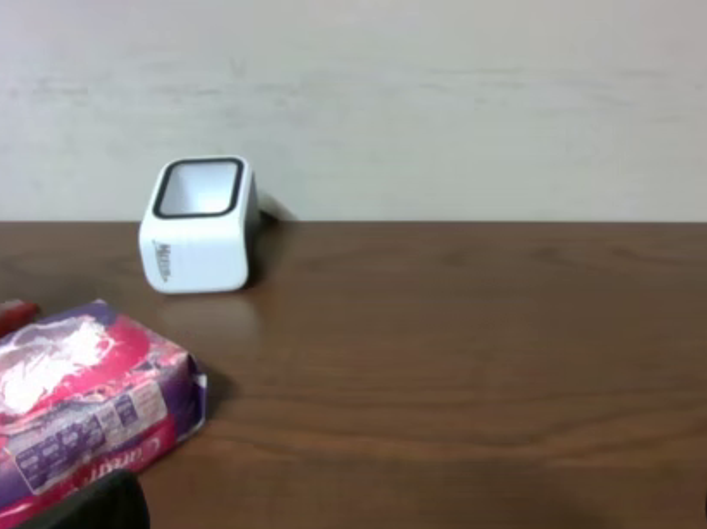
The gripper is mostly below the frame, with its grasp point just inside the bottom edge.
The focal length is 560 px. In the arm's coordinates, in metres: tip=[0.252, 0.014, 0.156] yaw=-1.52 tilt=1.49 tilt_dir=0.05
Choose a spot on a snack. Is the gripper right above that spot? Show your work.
Snack: at (68, 402)
Going straight down, the gripper lands: below the picture
Offset right in the picture ≈ -0.178 m
Offset up in the picture ≈ 0.154 m
Picture right, in the arm's axes = (cos(yaw), sin(yaw)) = (cos(-1.52), sin(-1.52)) = (0.051, -0.999)
Picture up, in the arm's axes = (-sin(yaw), cos(yaw)) = (0.999, 0.051)
Move = offset right × picture right + offset up × picture up = -0.178 × (0.051, -0.999) + 0.154 × (0.999, 0.051) = (0.145, 0.186) m
Target = tip + move = (0.252, 0.014) + (0.145, 0.186) = (0.397, 0.200) m
Length of the move = √(0.145² + 0.186²) = 0.236 m
Lined up (within 0.02 m)? 0.236 ≥ 0.02, so no
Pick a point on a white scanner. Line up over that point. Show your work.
White scanner: at (199, 226)
Going straight down, the gripper lands: below the picture
Offset right in the picture ≈ -0.180 m
Offset up in the picture ≈ 0.362 m
Picture right, in the arm's axes = (cos(yaw), sin(yaw)) = (cos(-1.52), sin(-1.52)) = (0.051, -0.999)
Picture up, in the arm's axes = (-sin(yaw), cos(yaw)) = (0.999, 0.051)
Move = offset right × picture right + offset up × picture up = -0.180 × (0.051, -0.999) + 0.362 × (0.999, 0.051) = (0.352, 0.198) m
Target = tip + move = (0.252, 0.014) + (0.352, 0.198) = (0.604, 0.212) m
Length of the move = √(0.352² + 0.198²) = 0.404 m
Already lined up (within 0.02 m)? 0.404 ≥ 0.02, so no
